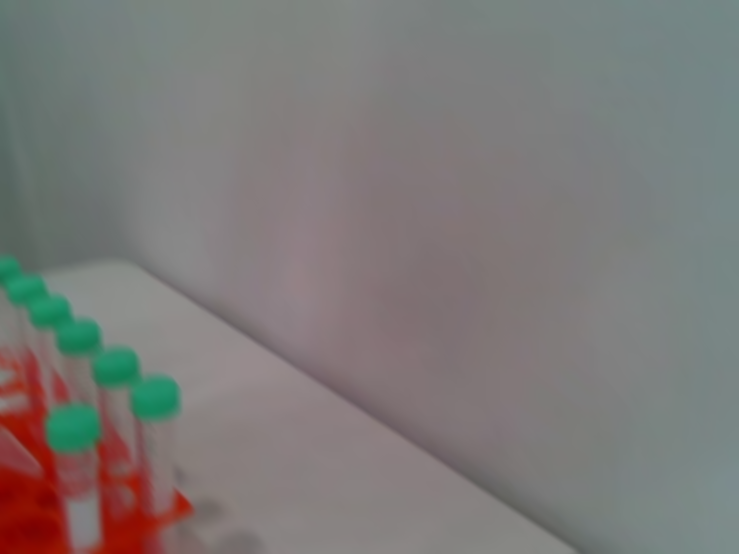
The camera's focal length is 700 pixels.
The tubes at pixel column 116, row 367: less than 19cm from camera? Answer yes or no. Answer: no
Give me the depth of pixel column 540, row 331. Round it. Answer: 45cm
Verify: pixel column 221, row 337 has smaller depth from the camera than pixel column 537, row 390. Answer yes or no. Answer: no
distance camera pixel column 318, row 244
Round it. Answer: 58cm
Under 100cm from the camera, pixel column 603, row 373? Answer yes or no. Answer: yes
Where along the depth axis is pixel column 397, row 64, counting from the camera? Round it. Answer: 48cm
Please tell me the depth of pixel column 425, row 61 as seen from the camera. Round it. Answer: 46cm
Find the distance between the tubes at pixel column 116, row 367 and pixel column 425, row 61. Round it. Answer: 27cm
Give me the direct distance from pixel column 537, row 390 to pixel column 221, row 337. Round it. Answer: 34cm
